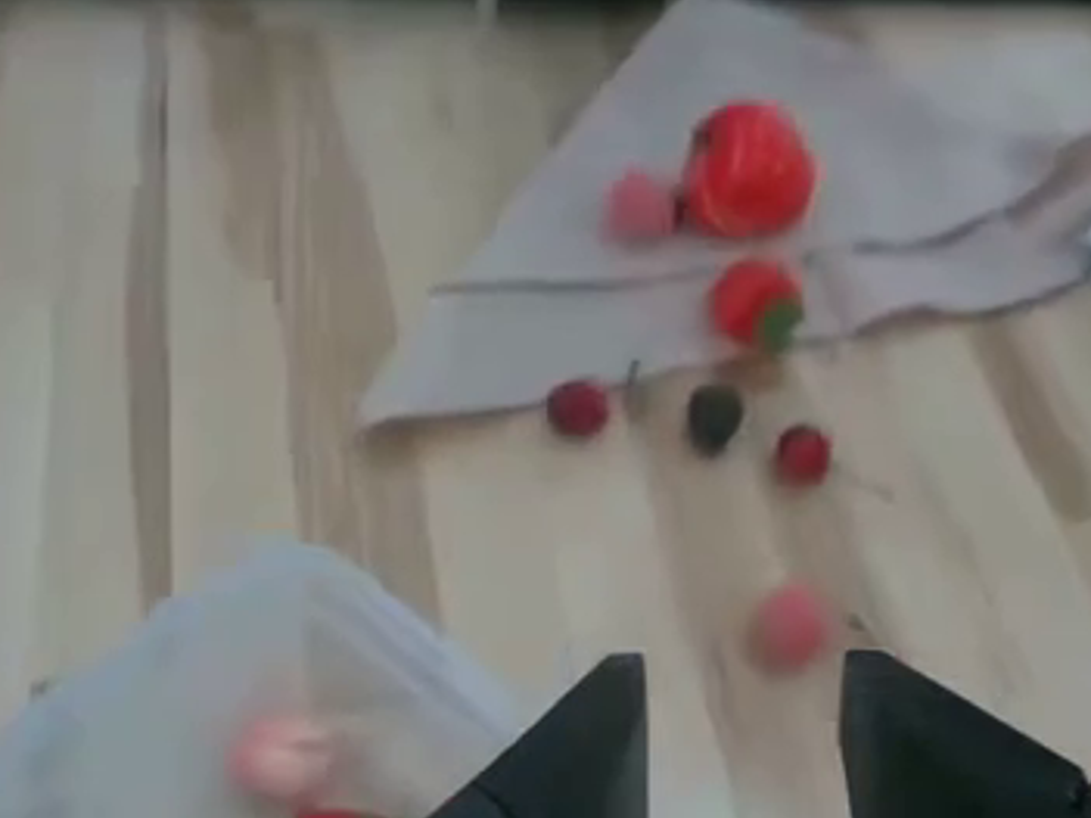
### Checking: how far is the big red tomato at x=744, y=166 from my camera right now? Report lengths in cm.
About 45.5 cm.

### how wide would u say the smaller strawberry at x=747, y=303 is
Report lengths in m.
0.040 m, roughly.

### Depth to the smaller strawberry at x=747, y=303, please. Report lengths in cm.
I'd say 43.7 cm.

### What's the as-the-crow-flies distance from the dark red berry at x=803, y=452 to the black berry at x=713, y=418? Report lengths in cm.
Approximately 4.0 cm.

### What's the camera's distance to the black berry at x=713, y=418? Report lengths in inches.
Its depth is about 16.4 in.

